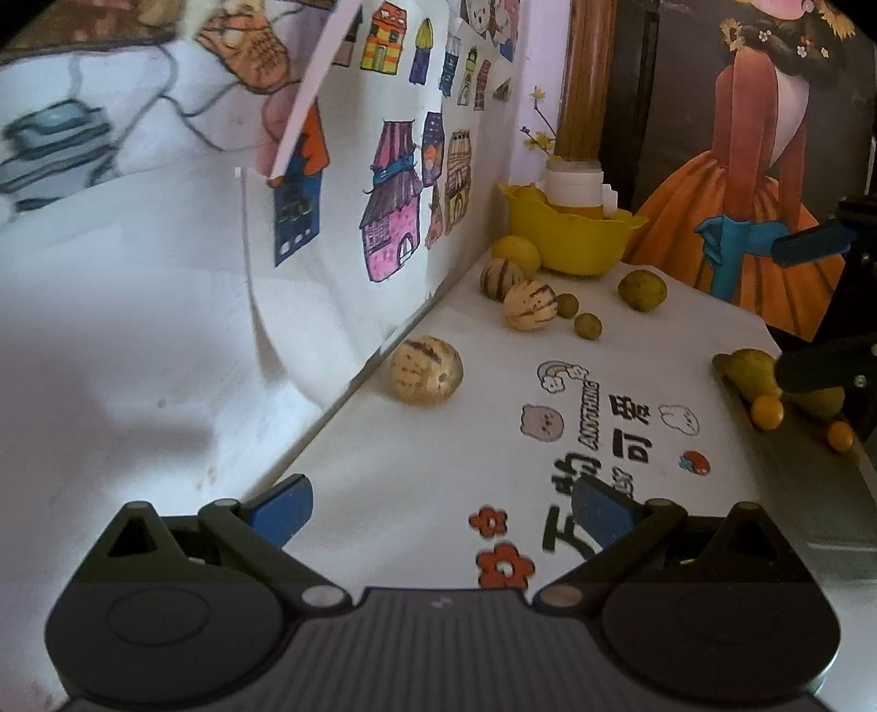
Q: To pick up the striped melon at (426, 371), how wide is it across? Answer in cm. Not visible? Then just say missing.
A: about 5.0 centimeters
